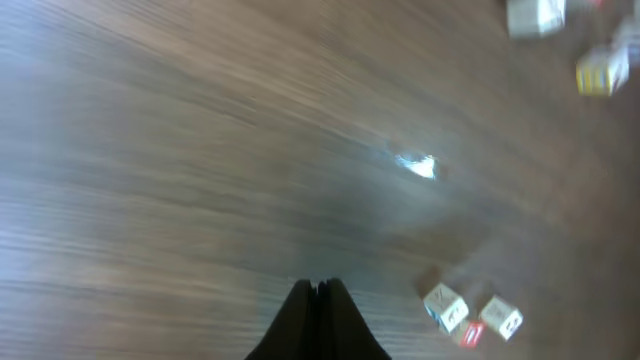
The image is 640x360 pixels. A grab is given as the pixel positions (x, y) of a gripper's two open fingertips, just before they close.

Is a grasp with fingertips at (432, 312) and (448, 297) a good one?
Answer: No

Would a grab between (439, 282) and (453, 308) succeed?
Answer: Yes

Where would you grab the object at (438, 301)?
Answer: [[421, 319], [457, 287]]

